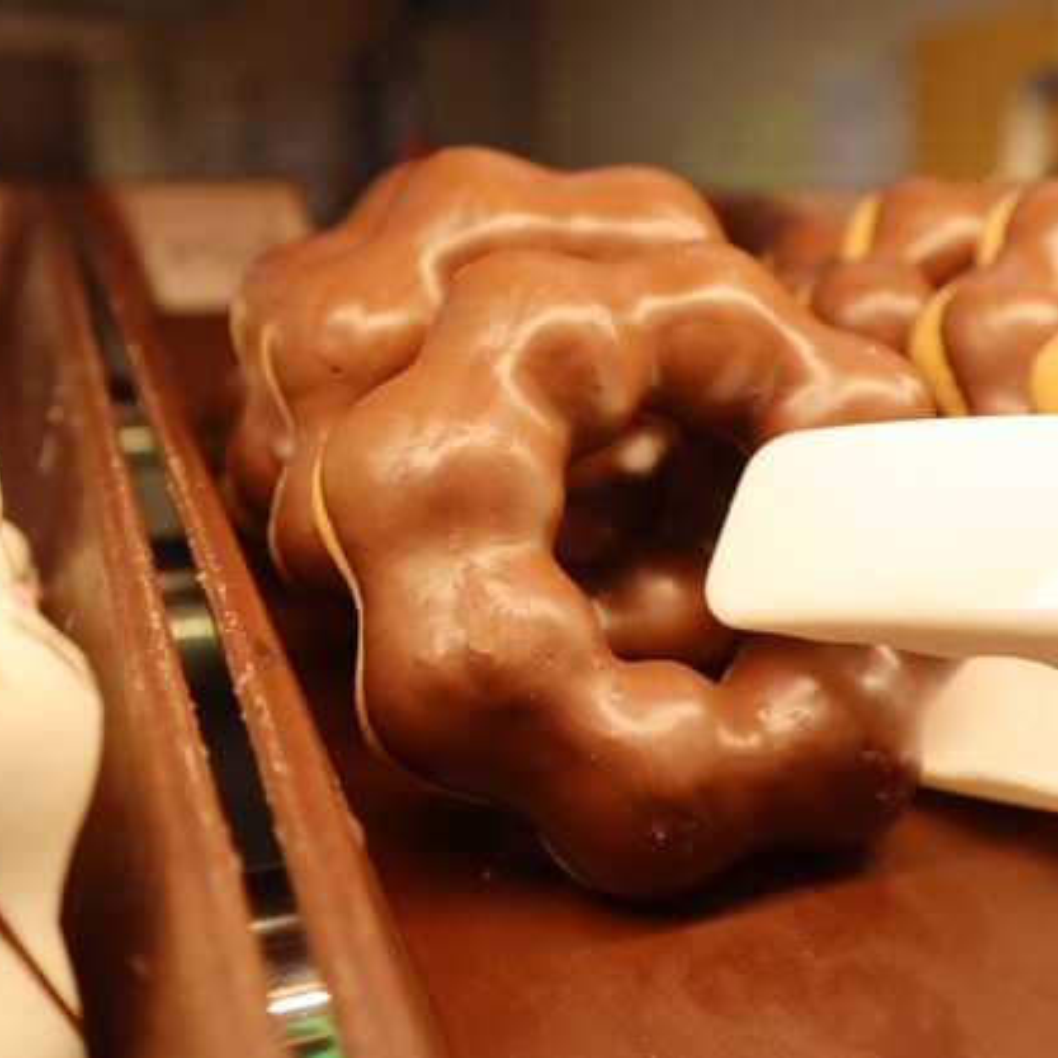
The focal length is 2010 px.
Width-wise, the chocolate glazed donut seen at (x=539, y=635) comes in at 7.8 centimetres.
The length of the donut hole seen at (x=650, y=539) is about 3.3 centimetres.
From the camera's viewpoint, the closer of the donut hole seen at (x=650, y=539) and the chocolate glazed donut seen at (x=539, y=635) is the chocolate glazed donut.
